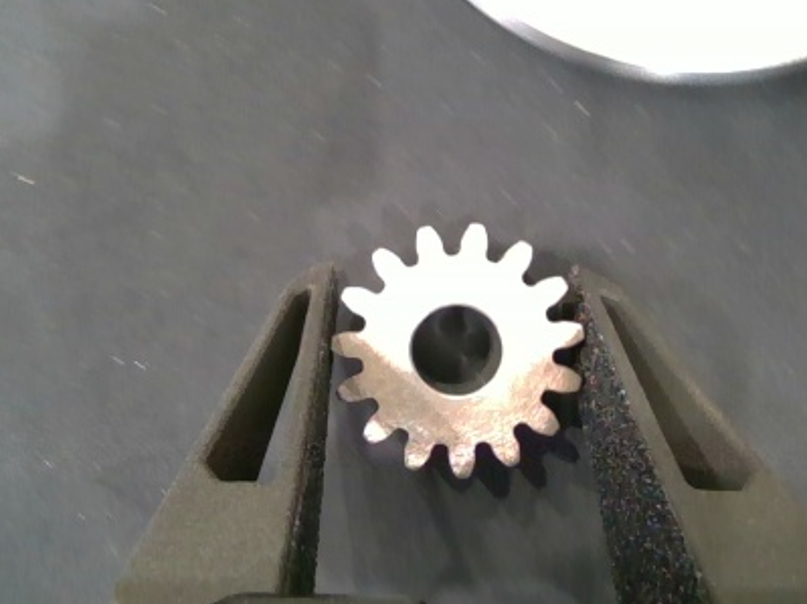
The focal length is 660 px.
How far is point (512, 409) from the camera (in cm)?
11.3
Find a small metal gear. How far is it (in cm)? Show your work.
Position in the image: (456, 396)
Edges: (458, 253), (458, 475)
Apparent size = 475 - 253 = 222 px
Actual size ≈ 3.9 cm
Distance from the camera = focal length · actual size / apparent size = 660 · 3.9 / 222 = 11.6 cm
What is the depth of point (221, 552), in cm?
6.9
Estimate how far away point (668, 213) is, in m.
0.134
